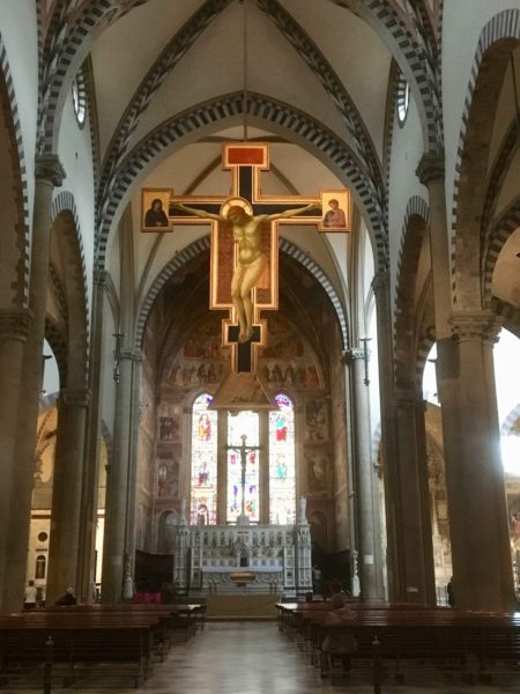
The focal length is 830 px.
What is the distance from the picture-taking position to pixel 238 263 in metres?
14.8

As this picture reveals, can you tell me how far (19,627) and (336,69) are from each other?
14260 millimetres

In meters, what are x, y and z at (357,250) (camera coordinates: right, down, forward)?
(2.93, -2.89, 24.81)

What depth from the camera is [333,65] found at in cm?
1830

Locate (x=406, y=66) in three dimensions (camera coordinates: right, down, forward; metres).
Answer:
(2.50, -4.80, 14.19)

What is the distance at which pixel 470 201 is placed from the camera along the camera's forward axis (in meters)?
12.8

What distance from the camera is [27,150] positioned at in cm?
1338

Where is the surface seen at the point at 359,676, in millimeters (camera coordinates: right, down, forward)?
(1063, 3496, 8805)

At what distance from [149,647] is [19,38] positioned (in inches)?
363

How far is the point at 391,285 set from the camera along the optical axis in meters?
18.2

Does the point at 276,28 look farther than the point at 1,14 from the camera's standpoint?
Yes

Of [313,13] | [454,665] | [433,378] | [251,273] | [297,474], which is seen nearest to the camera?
[454,665]

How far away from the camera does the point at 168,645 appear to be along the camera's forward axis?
1230 centimetres

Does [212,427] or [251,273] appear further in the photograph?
[212,427]

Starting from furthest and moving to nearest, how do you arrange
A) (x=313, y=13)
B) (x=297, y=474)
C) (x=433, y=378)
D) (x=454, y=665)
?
(x=297, y=474), (x=433, y=378), (x=313, y=13), (x=454, y=665)

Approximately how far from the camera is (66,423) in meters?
17.9

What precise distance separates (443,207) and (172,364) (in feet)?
74.2

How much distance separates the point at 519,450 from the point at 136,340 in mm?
12615

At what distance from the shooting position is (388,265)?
60.6 feet

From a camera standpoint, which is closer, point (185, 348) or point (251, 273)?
point (251, 273)

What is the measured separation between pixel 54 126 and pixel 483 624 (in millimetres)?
10558

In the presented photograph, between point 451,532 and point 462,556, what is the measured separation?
0.39 metres

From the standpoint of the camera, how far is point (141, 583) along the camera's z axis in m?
27.2
